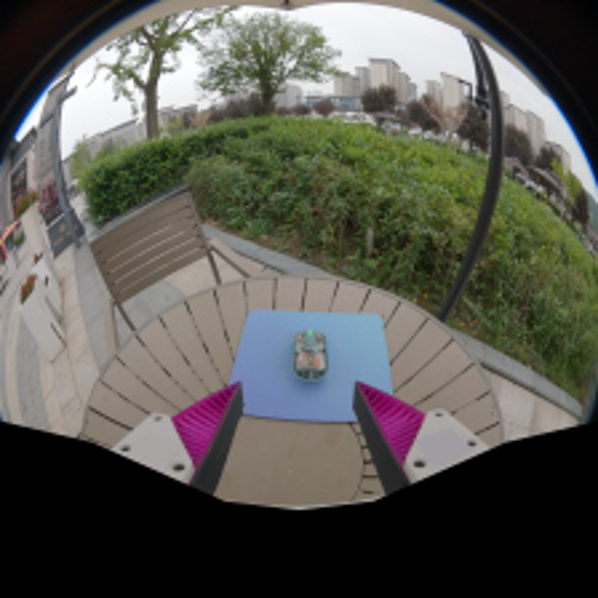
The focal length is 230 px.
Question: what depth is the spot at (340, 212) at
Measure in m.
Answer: Estimated at 1.61 m.

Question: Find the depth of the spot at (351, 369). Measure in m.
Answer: About 0.36 m from the camera.

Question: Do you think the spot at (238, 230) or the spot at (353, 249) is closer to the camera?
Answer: Should be the spot at (353, 249).

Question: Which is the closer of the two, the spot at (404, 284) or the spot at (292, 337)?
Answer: It's the spot at (292, 337).

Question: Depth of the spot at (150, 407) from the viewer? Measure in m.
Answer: It's roughly 0.31 m from the lens.

